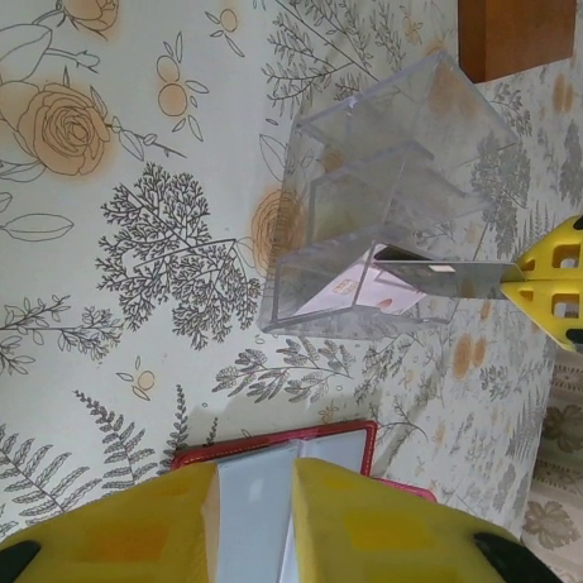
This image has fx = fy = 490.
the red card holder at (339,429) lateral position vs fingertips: Right 2.0 in
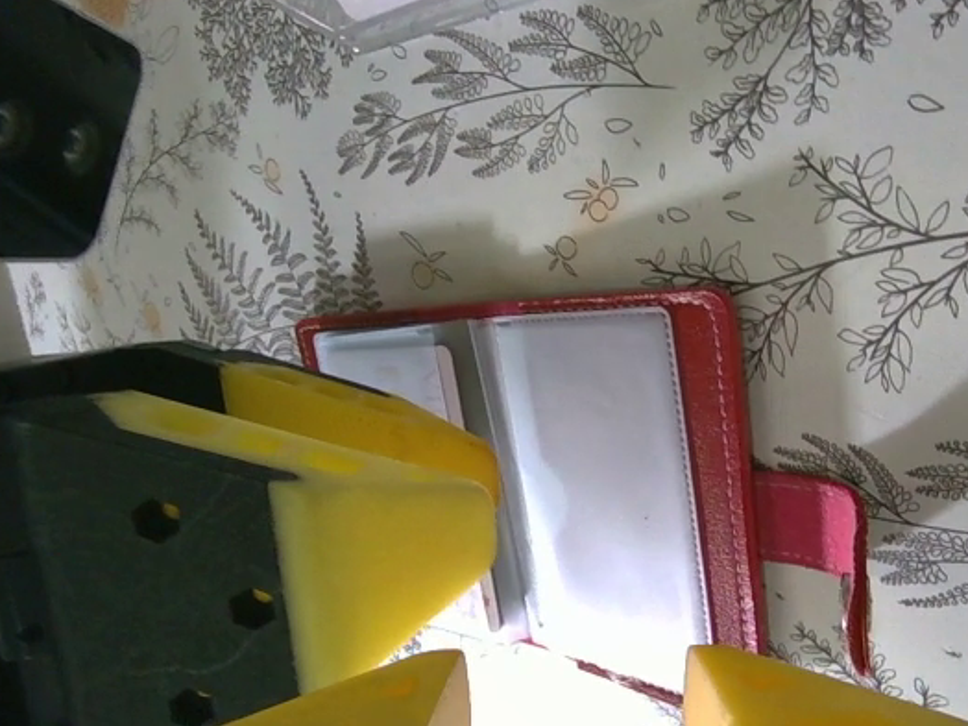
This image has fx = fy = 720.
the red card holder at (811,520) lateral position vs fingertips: Right 2.0 in
